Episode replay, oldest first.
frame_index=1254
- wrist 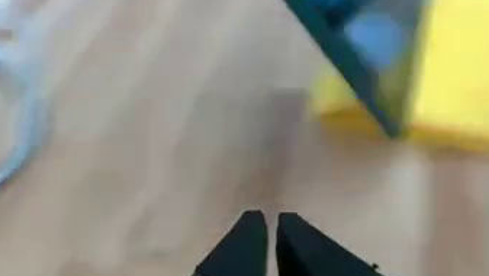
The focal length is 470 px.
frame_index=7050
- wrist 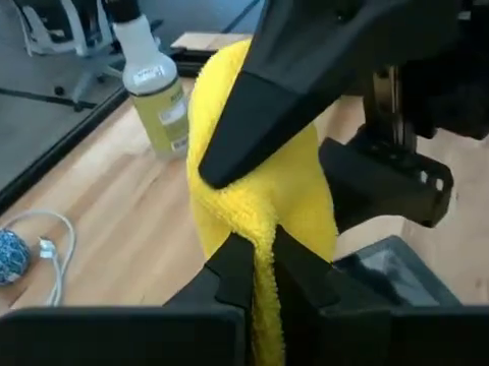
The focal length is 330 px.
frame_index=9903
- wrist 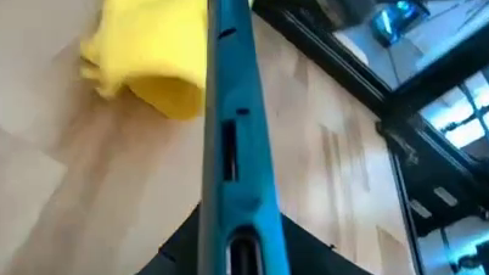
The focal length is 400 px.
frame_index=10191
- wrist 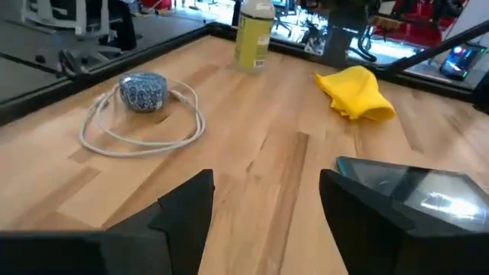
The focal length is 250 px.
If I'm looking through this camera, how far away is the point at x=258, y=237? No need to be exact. around 224 millimeters
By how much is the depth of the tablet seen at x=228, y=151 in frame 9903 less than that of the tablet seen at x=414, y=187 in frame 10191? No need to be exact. 239 millimeters
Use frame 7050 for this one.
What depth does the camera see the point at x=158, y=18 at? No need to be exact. around 3171 millimeters
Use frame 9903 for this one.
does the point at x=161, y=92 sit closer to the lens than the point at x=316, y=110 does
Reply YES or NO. YES
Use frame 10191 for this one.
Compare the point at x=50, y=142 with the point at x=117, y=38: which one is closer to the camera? the point at x=50, y=142
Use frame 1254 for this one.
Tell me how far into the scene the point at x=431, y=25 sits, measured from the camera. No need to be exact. around 346 millimeters
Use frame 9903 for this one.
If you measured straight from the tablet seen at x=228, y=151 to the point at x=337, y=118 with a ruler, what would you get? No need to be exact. around 395 millimeters
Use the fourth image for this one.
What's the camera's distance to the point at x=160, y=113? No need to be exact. around 363 millimeters
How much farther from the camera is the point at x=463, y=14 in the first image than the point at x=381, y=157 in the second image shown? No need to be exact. 172 millimeters
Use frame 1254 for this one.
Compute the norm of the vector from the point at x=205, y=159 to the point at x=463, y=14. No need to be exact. around 229 millimeters
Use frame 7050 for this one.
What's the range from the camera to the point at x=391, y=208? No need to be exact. around 174 millimeters
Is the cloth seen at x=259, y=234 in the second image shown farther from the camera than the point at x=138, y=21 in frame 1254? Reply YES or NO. NO
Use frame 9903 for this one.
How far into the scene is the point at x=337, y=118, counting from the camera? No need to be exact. around 454 millimeters
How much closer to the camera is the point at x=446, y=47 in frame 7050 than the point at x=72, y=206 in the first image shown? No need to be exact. 146 millimeters
